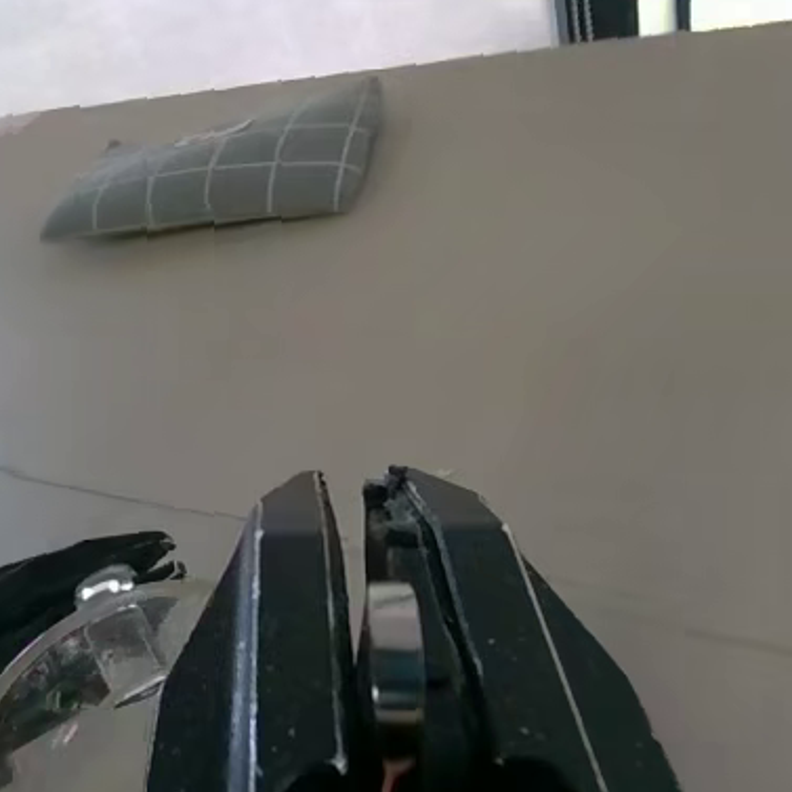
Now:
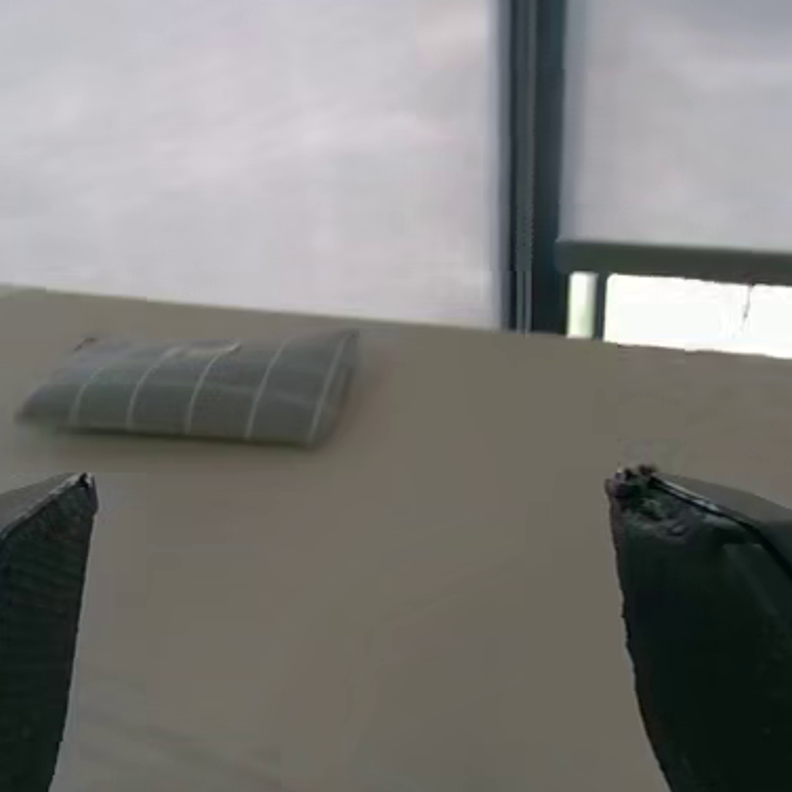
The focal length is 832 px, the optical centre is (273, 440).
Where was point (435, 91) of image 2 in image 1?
out of view
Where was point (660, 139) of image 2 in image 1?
out of view
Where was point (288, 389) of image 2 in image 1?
[306, 155]
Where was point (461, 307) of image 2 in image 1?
[513, 32]
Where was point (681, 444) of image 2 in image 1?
[757, 133]
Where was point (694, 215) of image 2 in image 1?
out of view
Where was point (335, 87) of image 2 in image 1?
out of view
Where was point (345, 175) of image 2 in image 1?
out of view
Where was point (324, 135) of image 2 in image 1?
out of view
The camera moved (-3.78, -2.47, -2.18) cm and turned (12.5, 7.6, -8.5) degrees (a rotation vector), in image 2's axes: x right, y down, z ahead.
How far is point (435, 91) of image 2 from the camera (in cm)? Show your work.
Same point in image 1: out of view, so can't triangulate
Estimated depth ~ 71.5 cm
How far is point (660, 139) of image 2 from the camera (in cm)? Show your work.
Same point in image 1: out of view, so can't triangulate
Estimated depth ~ 63.9 cm
